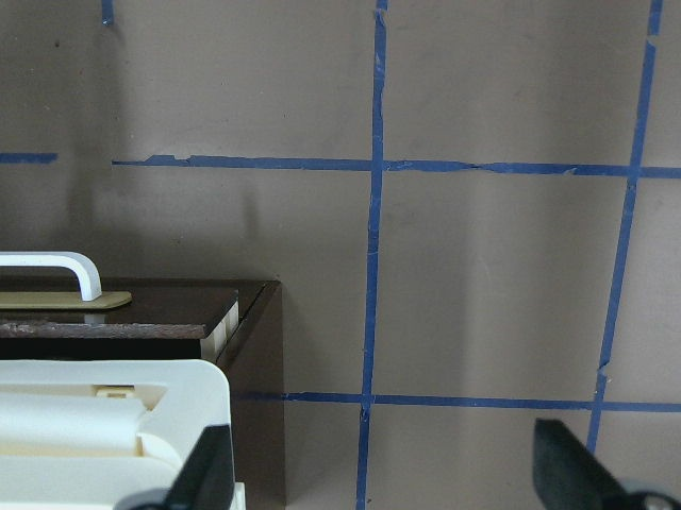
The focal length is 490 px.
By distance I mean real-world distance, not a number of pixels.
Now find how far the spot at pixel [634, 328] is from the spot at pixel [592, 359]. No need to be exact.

5 centimeters.

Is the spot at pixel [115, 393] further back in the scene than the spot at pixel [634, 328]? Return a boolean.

False

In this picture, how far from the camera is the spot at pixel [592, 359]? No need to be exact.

49 centimeters.

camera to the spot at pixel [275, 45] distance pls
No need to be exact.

44 centimeters.

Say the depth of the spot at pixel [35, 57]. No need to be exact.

45 centimeters.

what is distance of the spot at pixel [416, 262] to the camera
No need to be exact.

48 centimeters.

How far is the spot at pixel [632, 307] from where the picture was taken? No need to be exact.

48 centimeters.

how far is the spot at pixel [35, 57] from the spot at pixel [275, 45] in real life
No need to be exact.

22 centimeters.

